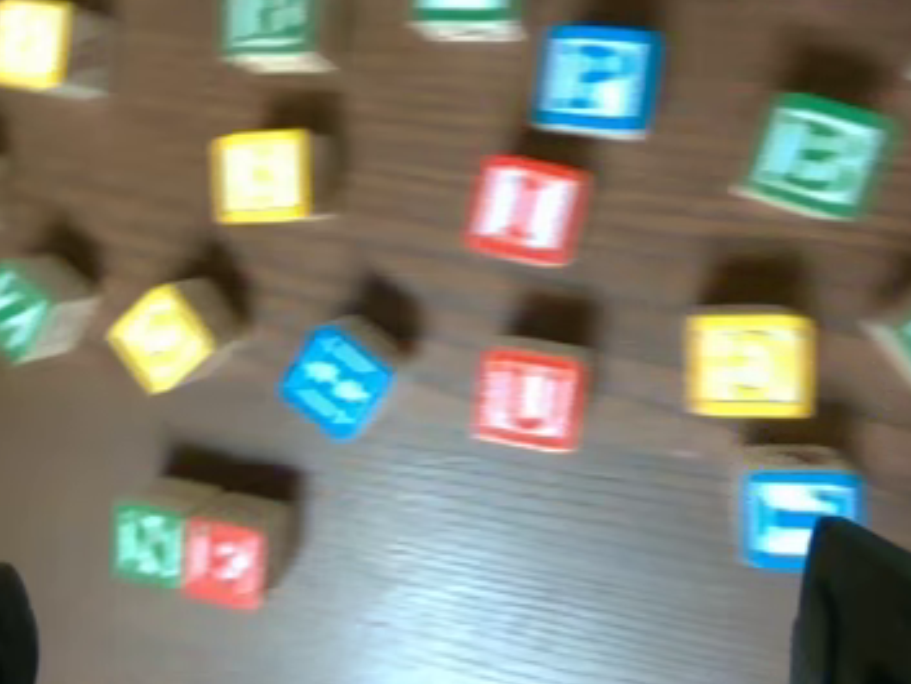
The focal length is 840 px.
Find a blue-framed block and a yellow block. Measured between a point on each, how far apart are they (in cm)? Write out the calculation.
Blue-framed block: at (600, 60), depth ≈ 25.0 cm
Yellow block: at (749, 349), depth ≈ 24.6 cm
Difference in the image plane ≈ 9.6 cm
Depth difference = 25.0 - 24.6 = 0.4 cm
Straight-line distance = sqrt(difference in the image plane^2 + depth difference^2) = sqrt(9.6^2 + 0.4^2) = 9.6 cm
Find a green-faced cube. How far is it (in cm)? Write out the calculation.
Pixel: (824, 143)
Opposite edges: (762, 140), (878, 175)
Span in the image = sqrt((878 - 762)^2 + (175 - 140)^2) = 121 px
Actual span ≈ 3.3 cm
Depth = focal length * actual span / span in the image = 840 * 3.3 / 121 = 22.9 cm
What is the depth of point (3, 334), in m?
0.32
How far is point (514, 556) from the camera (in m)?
0.30
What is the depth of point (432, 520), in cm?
31.2
